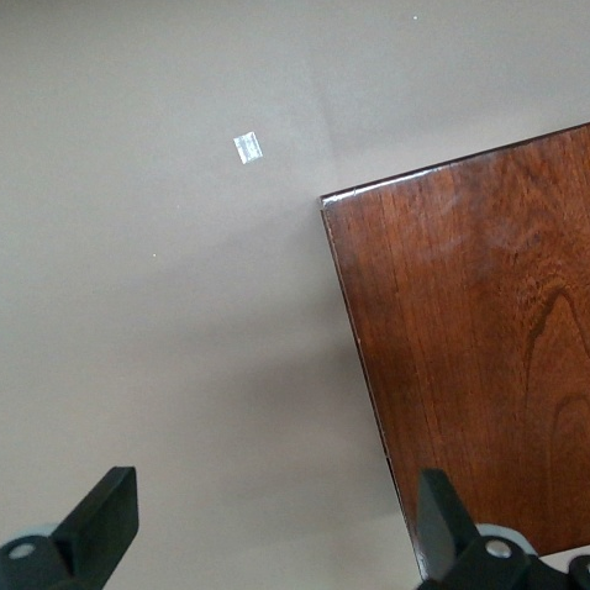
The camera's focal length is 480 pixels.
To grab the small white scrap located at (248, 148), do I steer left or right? left
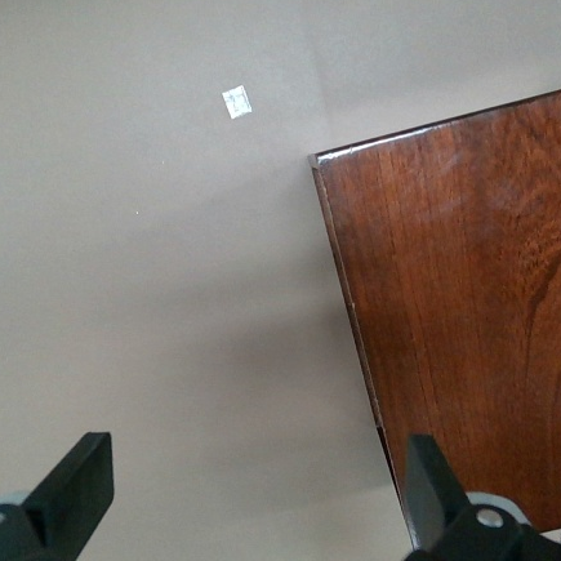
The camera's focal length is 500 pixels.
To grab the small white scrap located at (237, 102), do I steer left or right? left
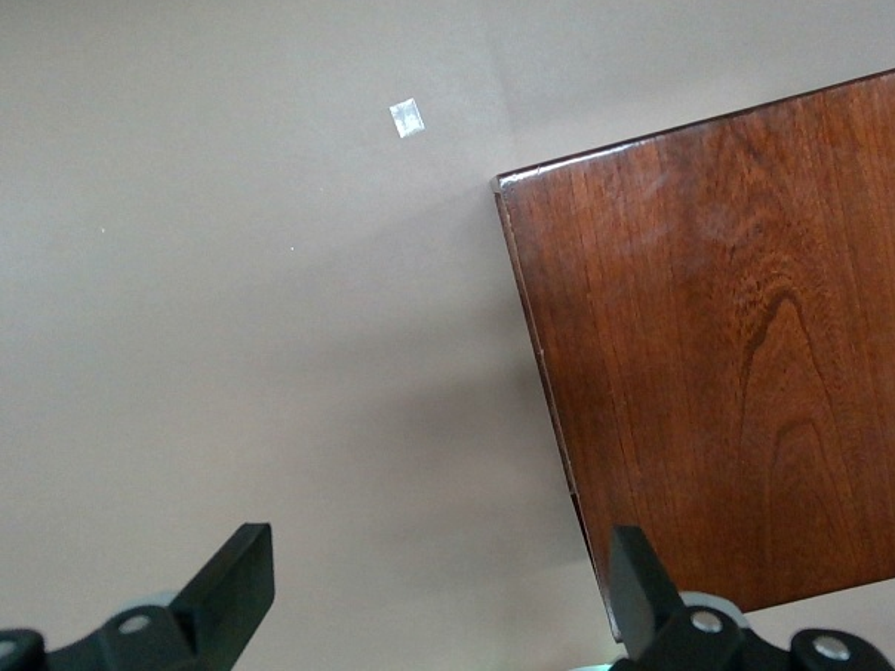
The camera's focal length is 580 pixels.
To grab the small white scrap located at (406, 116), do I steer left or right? left
